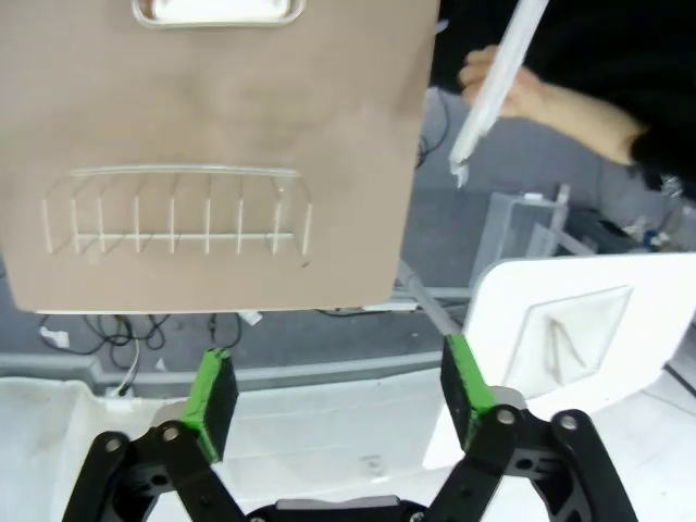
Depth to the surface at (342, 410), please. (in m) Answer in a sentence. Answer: The depth is 1.71 meters.
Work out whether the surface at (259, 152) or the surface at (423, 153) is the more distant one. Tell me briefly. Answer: Looks like the surface at (423, 153).
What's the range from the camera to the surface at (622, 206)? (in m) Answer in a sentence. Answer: It's about 1.94 meters away.
